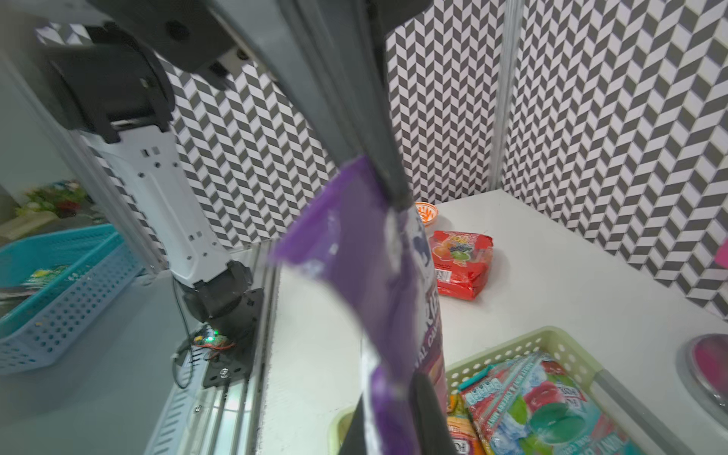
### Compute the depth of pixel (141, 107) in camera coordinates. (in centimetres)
I'd say 27.5 centimetres.

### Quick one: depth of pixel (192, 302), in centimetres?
It's roughly 39.6 centimetres from the lens.

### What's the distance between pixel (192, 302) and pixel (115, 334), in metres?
It comes to 0.269 metres.

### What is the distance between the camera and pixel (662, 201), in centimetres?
That's 42.6 centimetres.

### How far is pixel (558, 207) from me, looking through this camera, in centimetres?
61.9 centimetres or so.

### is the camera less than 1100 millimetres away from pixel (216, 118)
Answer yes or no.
yes

